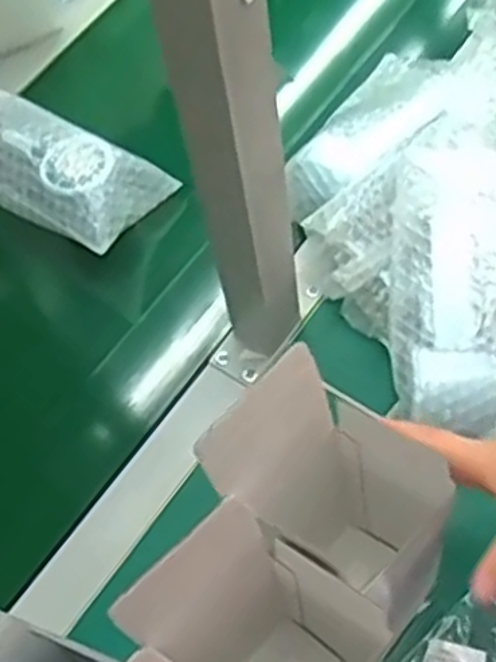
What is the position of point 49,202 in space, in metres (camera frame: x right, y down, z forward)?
(-0.148, -0.096, 0.674)

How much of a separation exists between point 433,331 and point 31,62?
48.5 cm

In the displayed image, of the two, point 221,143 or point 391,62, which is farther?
point 391,62

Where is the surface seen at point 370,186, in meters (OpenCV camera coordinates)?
(0.089, -0.104, 0.623)

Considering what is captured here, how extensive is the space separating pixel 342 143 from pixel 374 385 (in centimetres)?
18.5

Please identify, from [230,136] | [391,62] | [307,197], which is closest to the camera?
[230,136]

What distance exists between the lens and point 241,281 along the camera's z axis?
0.583m

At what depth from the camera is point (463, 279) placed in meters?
0.565

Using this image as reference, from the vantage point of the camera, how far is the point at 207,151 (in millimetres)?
472

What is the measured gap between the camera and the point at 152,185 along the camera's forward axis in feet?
2.306

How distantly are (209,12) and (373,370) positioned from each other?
32.3 centimetres

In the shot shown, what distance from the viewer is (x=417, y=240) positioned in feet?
1.902

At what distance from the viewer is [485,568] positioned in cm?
43.5

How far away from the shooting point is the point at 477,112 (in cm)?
62.8

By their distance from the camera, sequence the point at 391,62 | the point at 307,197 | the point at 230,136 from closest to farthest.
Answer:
the point at 230,136 < the point at 307,197 < the point at 391,62

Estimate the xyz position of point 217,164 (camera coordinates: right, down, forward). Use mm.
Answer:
(-16, -90, 479)

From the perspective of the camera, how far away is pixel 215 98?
1.400 ft

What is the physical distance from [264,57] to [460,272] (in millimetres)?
216

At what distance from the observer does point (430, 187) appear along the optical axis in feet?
1.896

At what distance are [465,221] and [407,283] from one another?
5.6 centimetres

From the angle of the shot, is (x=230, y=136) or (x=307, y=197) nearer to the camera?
(x=230, y=136)

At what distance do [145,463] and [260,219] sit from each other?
0.292 meters
